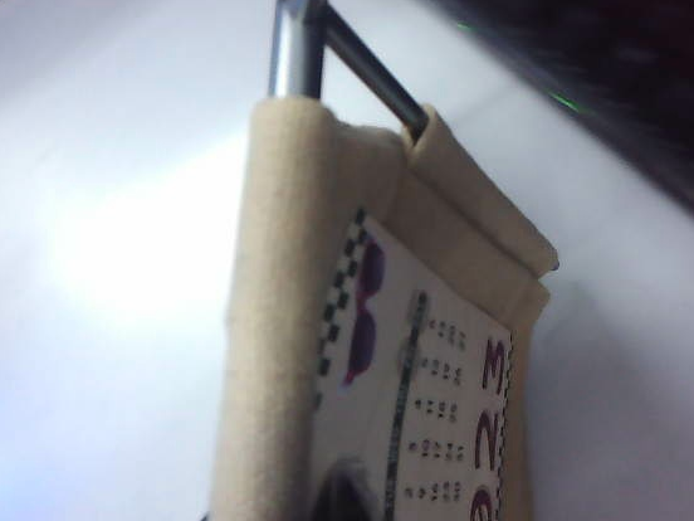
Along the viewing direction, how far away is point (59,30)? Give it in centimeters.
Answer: 34.0 cm.
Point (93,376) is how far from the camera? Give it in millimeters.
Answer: 266 mm.
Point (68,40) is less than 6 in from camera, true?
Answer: No.
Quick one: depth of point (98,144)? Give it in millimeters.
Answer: 307 mm.
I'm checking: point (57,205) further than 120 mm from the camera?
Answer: Yes.
